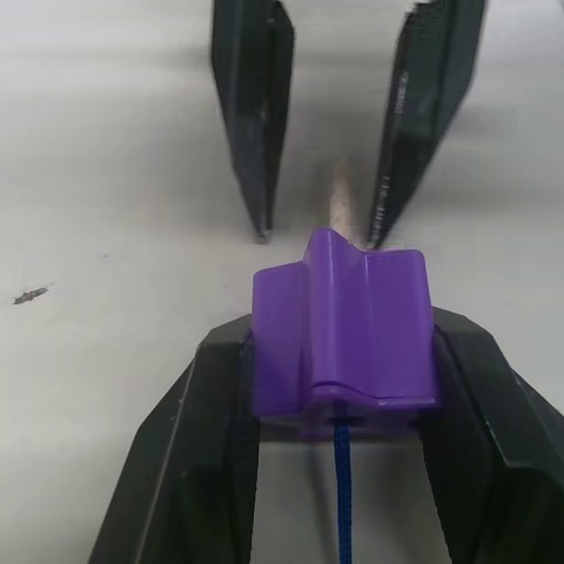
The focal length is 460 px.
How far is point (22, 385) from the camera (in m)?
0.099
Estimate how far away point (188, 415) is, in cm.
6.3
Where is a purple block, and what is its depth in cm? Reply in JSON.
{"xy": [342, 317], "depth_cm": 7.4}
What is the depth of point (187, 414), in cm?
6.4
